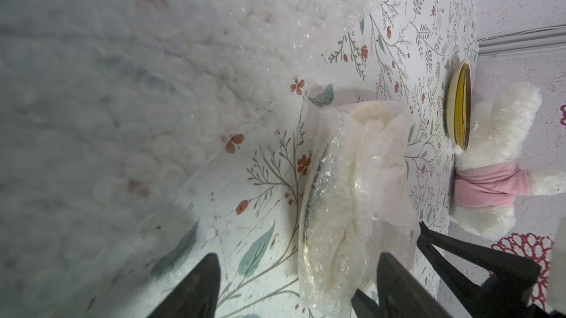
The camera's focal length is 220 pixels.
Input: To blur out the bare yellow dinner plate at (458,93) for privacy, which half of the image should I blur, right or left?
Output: Right.
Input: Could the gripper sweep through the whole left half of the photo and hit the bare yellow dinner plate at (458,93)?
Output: No.
